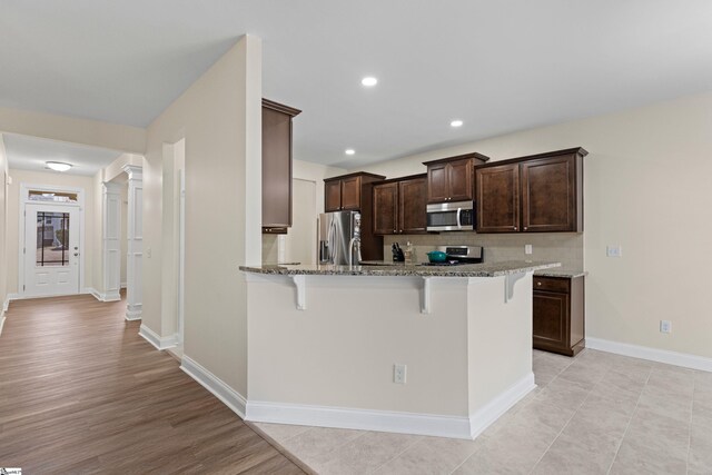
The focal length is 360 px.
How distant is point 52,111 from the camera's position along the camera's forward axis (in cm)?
398

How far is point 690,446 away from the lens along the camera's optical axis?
216 cm

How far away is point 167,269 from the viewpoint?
163 inches

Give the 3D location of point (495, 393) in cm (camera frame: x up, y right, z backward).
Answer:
(-109, 97, -252)

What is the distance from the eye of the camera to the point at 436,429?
224cm

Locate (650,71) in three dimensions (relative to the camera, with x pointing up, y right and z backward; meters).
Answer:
(1.41, 2.50, -3.07)

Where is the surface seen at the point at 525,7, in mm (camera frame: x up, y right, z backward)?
(1417, 1044, -2225)

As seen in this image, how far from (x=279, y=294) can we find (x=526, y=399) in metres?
2.04

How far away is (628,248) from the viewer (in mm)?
3928

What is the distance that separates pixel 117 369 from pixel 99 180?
583cm

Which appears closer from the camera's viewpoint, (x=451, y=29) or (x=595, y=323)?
(x=451, y=29)

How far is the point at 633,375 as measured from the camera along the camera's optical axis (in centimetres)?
331

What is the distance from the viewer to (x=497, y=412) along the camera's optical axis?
2486 mm

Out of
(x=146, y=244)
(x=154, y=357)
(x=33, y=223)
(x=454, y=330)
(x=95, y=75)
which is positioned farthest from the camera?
(x=33, y=223)

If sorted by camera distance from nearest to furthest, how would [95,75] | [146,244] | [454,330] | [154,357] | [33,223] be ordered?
[454,330], [95,75], [154,357], [146,244], [33,223]

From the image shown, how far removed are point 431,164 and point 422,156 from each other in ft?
2.34

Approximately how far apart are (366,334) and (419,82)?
90.2 inches

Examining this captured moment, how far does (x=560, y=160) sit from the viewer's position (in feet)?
13.4

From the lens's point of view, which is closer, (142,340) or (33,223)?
(142,340)

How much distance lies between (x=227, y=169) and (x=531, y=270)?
248 centimetres

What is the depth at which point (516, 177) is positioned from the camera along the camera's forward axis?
438cm

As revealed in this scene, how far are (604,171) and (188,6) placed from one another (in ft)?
14.1

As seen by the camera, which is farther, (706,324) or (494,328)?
(706,324)
